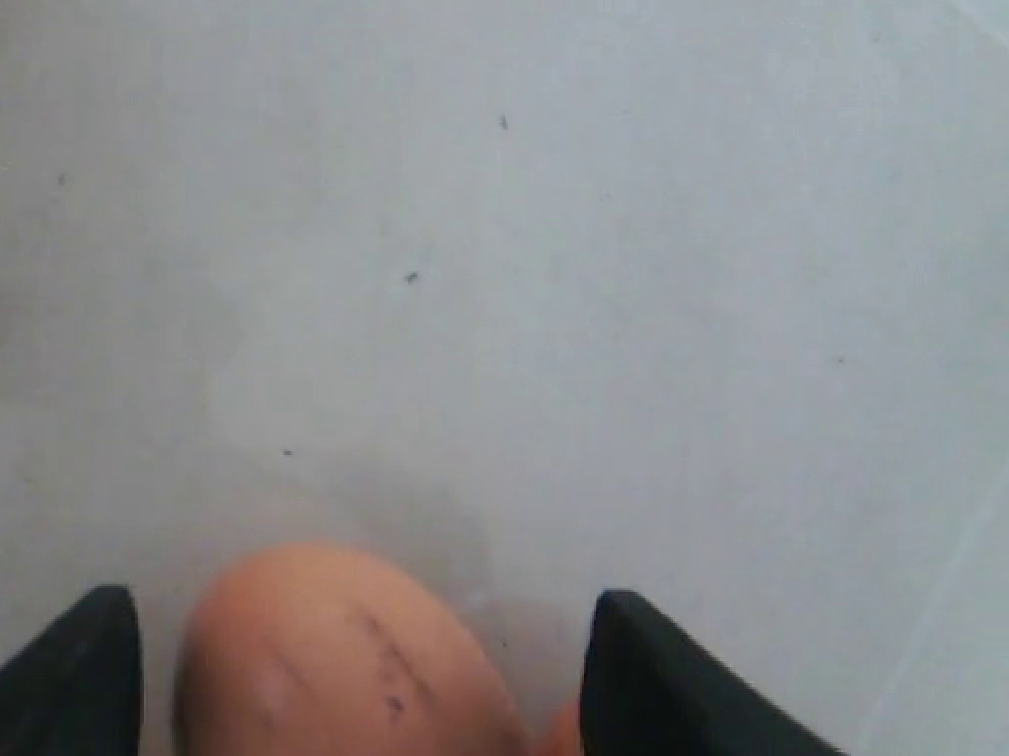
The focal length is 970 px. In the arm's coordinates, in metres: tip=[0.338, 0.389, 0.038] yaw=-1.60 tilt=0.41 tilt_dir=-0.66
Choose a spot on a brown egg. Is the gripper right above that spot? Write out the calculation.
Brown egg: pixel (347, 725)
Spot straight below the gripper: (368, 658)
Error right in the picture ~ -0.005 m
Error up in the picture ~ -0.003 m
Picture right, in the arm's axes = (cos(yaw), sin(yaw)) = (cos(-1.60), sin(-1.60)) = (-0.029, -1.000)
Picture up, in the arm's axes = (-sin(yaw), cos(yaw)) = (1.000, -0.029)
Move = error right * picture right + error up * picture up = -0.005 * (-0.029, -1.000) + (-0.003) * (1.000, -0.029) = (-0.003, 0.005) m
Goal = tip + move = (0.338, 0.389) + (-0.003, 0.005) = (0.335, 0.394) m
Length of the move = sqrt((-0.003)**2 + 0.005**2) = 0.006 m
Lined up (within 0.02 m)? 0.006 < 0.02, so yes
